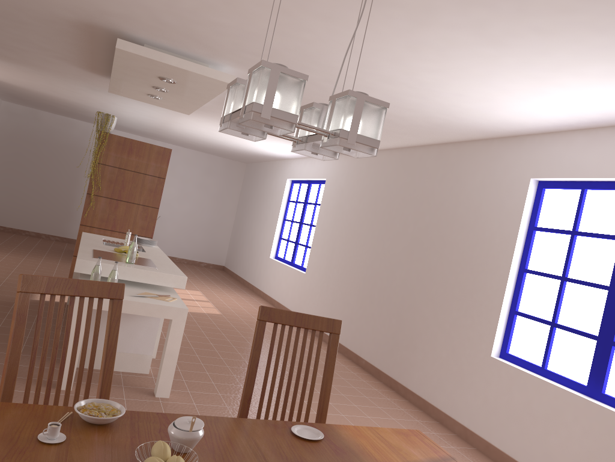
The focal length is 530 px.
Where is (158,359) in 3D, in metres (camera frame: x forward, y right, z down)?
(4.59, -1.29, 1.10)

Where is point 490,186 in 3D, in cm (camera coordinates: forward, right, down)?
(458, 158, -38)

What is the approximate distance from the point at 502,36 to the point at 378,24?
626 millimetres

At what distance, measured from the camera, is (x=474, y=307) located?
14.7 ft

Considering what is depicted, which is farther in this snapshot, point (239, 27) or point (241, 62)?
point (241, 62)

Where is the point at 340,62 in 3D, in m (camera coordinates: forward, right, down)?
(3.53, 0.22, -1.11)

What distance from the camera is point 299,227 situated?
8710mm

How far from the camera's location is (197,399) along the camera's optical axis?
3864mm

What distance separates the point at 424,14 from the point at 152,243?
427 centimetres

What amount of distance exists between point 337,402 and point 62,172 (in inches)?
339

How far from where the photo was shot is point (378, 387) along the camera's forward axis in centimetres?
523

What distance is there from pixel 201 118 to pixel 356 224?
8.22 ft

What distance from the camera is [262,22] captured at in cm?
311

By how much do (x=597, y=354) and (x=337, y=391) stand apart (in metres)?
2.21

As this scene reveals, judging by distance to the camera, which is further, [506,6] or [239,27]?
[239,27]

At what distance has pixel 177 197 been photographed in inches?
461

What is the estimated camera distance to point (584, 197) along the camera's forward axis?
12.5 feet

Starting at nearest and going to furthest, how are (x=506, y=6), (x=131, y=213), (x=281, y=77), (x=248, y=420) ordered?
(x=281, y=77) → (x=248, y=420) → (x=506, y=6) → (x=131, y=213)

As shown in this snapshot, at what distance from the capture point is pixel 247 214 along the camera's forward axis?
11.4 meters

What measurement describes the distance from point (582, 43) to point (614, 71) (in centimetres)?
37

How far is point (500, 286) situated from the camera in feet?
13.9

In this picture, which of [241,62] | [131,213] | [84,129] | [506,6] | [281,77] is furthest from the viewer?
[84,129]

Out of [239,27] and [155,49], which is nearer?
[239,27]
